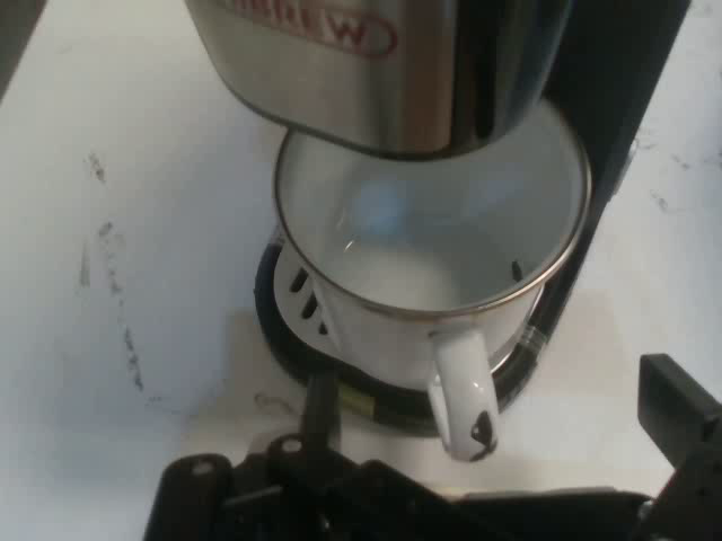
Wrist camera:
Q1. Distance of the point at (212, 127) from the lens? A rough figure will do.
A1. 13 inches.

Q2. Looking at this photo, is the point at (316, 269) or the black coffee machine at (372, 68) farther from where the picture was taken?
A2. The point at (316, 269).

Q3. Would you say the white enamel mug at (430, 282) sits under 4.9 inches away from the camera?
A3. No.

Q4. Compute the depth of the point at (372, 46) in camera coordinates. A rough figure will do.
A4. 4 inches.

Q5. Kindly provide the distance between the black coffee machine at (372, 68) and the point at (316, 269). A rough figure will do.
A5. 3 inches.

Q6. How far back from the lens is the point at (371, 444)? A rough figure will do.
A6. 10 inches.

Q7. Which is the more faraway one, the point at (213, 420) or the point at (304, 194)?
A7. The point at (213, 420).

